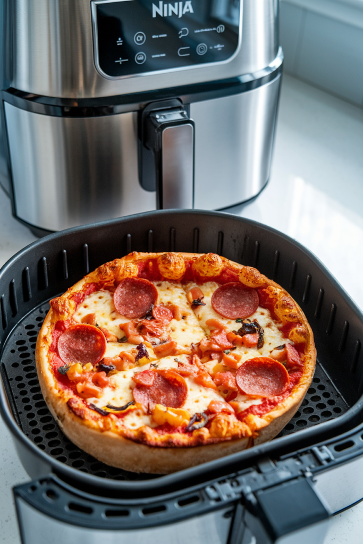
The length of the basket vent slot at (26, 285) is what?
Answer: Approx. 2.8 cm.
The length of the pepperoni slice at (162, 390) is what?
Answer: Approx. 3.9 cm.
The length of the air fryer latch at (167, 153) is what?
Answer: Approx. 8.8 cm.
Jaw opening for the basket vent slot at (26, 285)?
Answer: Approx. 0.6 cm.
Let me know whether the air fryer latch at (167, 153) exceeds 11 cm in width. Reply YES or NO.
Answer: NO.
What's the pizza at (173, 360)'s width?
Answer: Approx. 20.6 cm.
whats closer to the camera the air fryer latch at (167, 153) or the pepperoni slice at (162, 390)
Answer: The pepperoni slice.
